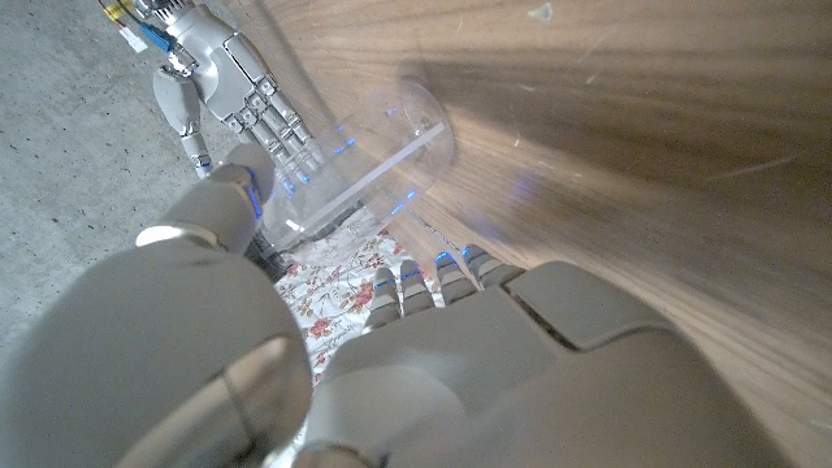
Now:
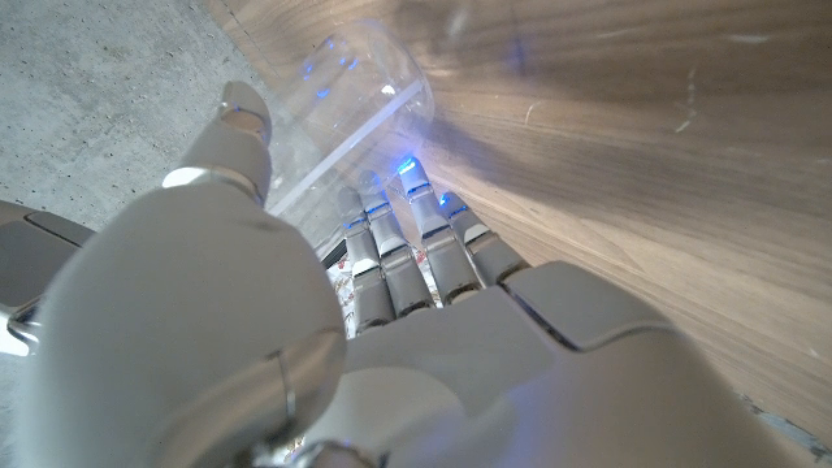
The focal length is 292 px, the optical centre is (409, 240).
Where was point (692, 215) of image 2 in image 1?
[535, 210]
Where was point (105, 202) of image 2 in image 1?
[98, 158]
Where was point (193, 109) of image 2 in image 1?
hidden
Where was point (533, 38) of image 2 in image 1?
[430, 64]
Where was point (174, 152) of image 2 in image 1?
[170, 119]
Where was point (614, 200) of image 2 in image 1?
[497, 197]
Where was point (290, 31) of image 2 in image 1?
[281, 23]
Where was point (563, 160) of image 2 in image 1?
[465, 161]
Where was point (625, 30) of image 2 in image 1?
[473, 70]
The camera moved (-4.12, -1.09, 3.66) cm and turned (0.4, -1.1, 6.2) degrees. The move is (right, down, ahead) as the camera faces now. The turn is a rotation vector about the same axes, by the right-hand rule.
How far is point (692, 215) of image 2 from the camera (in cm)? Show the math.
Match in image 1: (535, 210)
Lens distortion: small
Without the rotation = (535, 210) rotated by (-0.4, 1.1, -6.2) degrees = (538, 198)
Disparity in x = 538 − 692 = -154 px
Pixels from centre = 538 − 409 = 129 px
Depth = (focal length × move right − pixels from centre × move ahead) / disparity = (292 × (-4.12) − 129 × 3.66) / (-154) = (-1203.04 − 472.14) / (-154) = -1675.18 / (-154) = 10.9 cm
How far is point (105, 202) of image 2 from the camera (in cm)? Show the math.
Match in image 1: (98, 158)
Lens distortion: small
Without the rotation = (98, 158) rotated by (-0.4, 1.1, -6.2) degrees = (103, 195)
Disparity in y = 195 − 202 = -7 px, too small to triangulate
Depth by eye ≈ 64.1 cm
